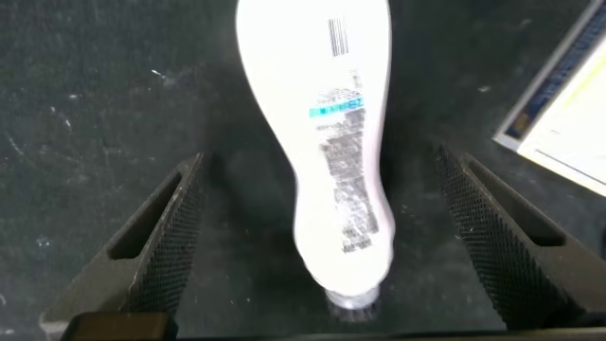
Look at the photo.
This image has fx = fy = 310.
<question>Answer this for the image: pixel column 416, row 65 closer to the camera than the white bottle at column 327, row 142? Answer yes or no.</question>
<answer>No</answer>
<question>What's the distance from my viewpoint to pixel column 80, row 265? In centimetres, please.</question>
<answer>14.4 centimetres</answer>
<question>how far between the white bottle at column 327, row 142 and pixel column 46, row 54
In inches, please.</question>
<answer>4.3 inches</answer>
